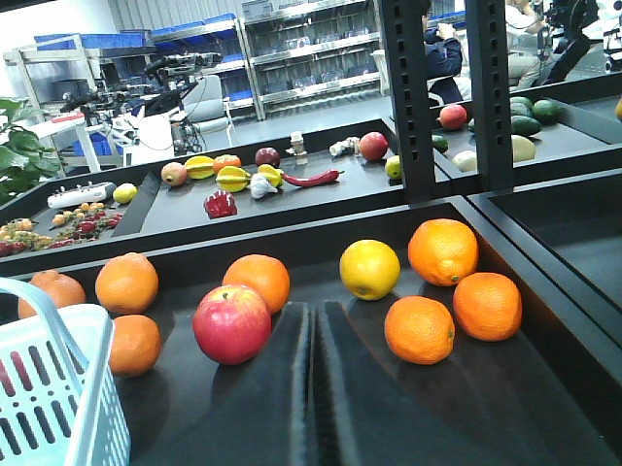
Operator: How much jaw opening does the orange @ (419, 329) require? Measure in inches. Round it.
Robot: From the image, the width of the orange @ (419, 329) is estimated at 3 inches.
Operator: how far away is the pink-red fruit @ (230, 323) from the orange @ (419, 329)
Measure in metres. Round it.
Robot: The pink-red fruit @ (230, 323) lies at a distance from the orange @ (419, 329) of about 0.22 metres.
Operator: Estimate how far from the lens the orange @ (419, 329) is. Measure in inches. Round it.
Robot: The depth of the orange @ (419, 329) is 20 inches.
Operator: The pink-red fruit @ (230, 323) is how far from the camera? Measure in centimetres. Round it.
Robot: The z-distance from the camera to the pink-red fruit @ (230, 323) is 57 centimetres.
